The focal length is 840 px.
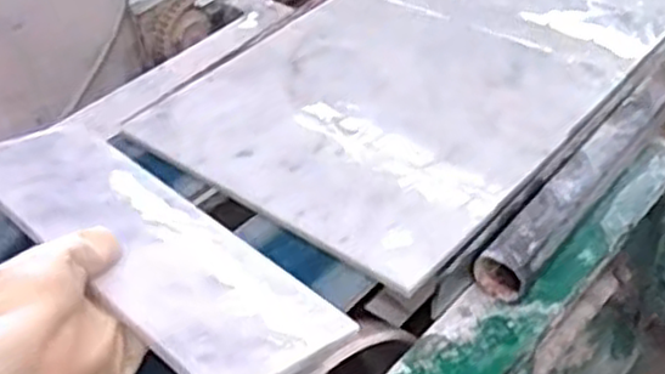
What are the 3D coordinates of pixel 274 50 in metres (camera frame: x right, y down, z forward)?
(-0.054, -0.126, 0.778)

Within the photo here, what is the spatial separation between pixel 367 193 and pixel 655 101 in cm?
25.6

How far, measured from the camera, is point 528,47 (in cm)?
78.1

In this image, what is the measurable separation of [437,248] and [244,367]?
0.18m

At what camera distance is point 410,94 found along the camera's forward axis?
27.93 inches

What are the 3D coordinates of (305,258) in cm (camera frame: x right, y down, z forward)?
(-1.9, 5.0, 59.0)

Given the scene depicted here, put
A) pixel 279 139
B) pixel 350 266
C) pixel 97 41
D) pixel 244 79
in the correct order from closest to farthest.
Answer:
pixel 350 266 < pixel 279 139 < pixel 244 79 < pixel 97 41

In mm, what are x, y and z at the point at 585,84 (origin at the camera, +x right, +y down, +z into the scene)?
(216, -88, 719)

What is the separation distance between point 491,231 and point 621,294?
0.23 m

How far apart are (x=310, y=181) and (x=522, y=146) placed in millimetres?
166

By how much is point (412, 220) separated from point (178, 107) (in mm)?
246

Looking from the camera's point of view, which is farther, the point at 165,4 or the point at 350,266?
the point at 165,4

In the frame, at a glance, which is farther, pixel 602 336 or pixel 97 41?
pixel 97 41

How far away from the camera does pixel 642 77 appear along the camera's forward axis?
0.71 meters

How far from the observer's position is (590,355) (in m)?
0.75

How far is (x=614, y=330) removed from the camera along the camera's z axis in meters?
0.80

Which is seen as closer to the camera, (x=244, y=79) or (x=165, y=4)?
(x=244, y=79)

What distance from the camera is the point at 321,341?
47.9 cm

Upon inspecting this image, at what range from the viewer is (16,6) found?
5.160 feet

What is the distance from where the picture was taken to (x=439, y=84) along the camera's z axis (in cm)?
72.3

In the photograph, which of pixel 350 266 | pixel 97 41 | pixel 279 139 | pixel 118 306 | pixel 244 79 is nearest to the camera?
pixel 118 306

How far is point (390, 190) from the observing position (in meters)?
0.62

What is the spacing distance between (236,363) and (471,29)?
1.542 ft
